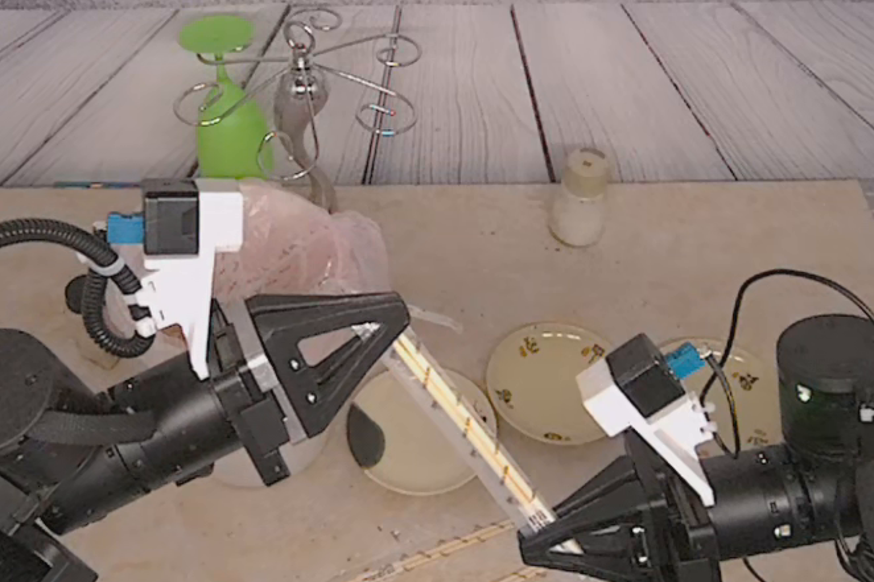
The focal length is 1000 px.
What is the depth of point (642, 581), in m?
0.55
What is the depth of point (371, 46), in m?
0.97
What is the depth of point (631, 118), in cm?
120.0
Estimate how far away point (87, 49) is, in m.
1.12
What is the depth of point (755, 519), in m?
0.54
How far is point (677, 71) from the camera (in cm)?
115.3
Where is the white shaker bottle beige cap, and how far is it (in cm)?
(578, 214), 116.6 cm
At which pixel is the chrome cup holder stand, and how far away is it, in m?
(305, 69), 0.924 m
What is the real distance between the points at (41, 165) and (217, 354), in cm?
87.2
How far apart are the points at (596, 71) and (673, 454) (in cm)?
71.1
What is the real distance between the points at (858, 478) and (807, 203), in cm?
77.6
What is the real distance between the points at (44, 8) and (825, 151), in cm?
94.3
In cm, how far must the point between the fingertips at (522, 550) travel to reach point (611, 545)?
5.5
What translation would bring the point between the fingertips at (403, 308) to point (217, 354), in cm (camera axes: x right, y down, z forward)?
-8.8, 2.0, -4.8
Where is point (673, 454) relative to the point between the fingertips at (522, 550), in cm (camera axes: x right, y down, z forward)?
7.3, -6.5, -4.8
